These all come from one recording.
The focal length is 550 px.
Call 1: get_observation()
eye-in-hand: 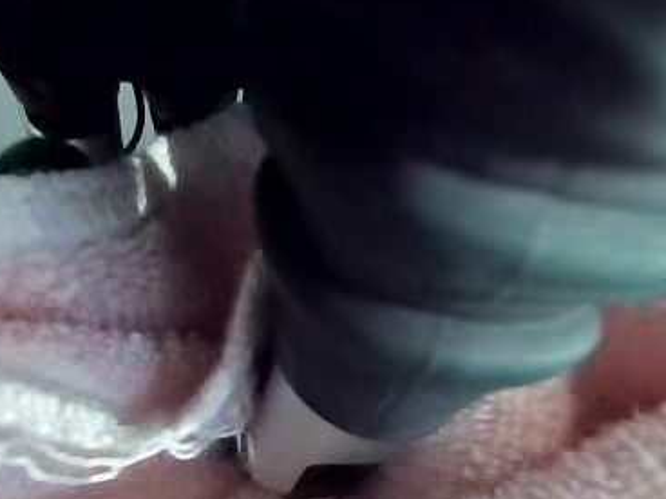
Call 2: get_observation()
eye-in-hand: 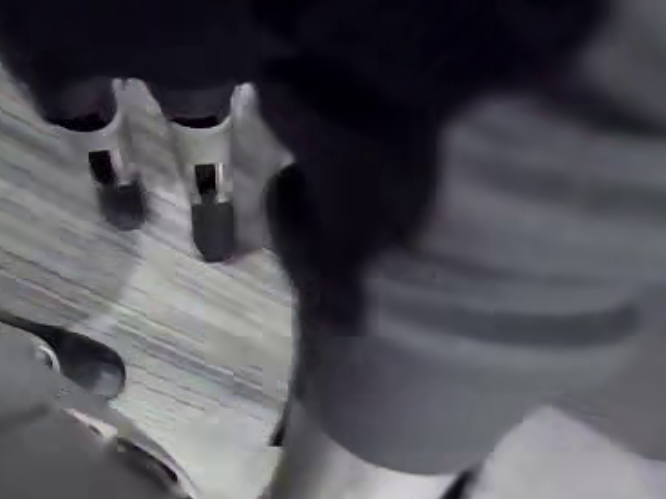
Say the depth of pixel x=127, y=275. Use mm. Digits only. 569
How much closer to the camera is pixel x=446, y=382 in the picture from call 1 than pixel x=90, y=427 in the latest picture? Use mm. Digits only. 53
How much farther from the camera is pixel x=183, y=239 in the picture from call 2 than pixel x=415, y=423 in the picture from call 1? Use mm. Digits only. 529
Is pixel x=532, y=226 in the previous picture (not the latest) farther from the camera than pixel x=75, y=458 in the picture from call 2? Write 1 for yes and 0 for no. 0
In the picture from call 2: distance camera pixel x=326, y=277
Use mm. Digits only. 61
